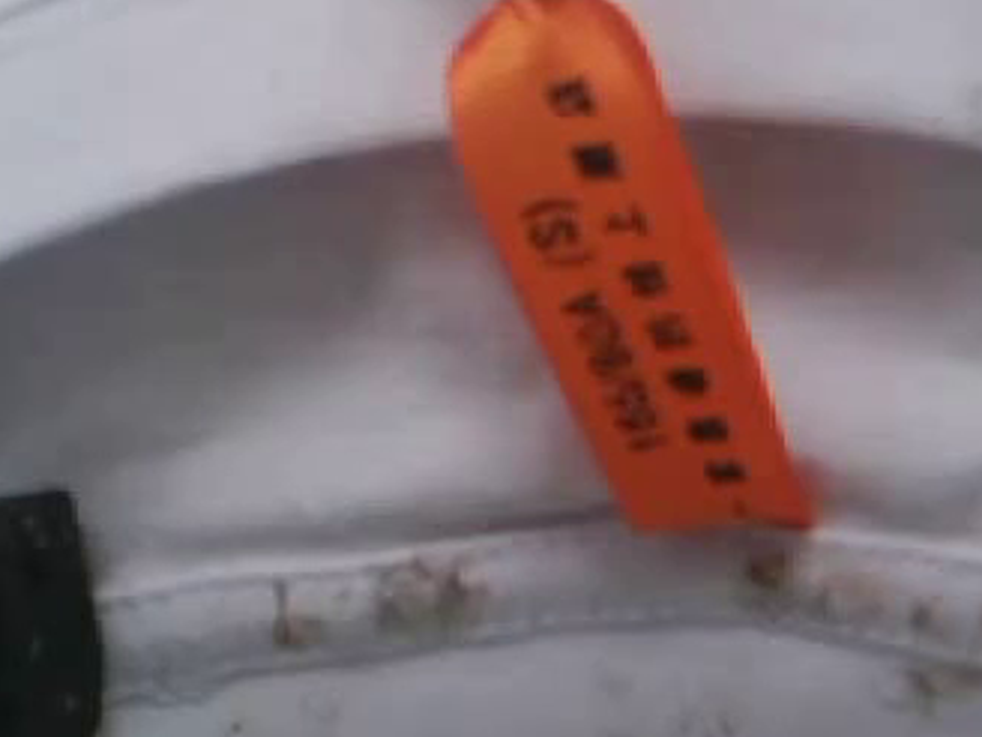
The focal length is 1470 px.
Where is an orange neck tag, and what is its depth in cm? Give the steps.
Location: (621, 265)
Opposite edges: (527, 312), (716, 237)
Size in the image = √((716 - 527)² + (312 - 237)²) = 203 px
Real size ≈ 1.4 cm
Depth = focal length · real size / size in the image = 1470 · 1.4 / 203 = 10.1 cm
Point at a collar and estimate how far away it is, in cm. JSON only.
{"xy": [687, 654], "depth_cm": 12.7}
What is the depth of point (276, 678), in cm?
12.7
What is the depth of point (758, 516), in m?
0.118
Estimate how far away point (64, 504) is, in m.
0.114
